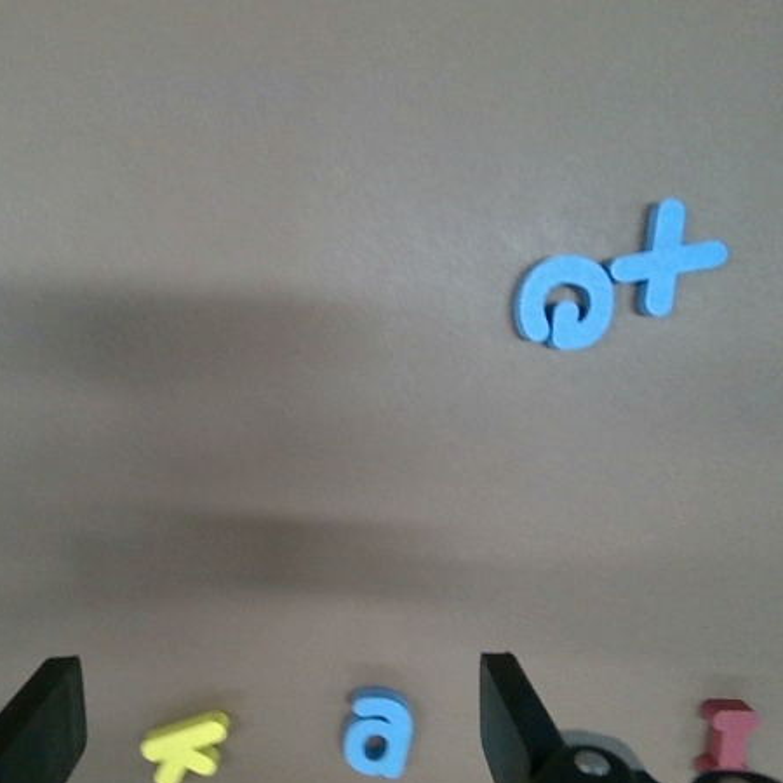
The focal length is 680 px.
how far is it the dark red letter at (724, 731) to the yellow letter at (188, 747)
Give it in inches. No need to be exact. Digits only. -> 8
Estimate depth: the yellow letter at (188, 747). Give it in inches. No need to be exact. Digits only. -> 10
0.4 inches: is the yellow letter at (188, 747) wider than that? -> Yes.
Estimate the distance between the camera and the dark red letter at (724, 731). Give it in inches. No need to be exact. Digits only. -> 10
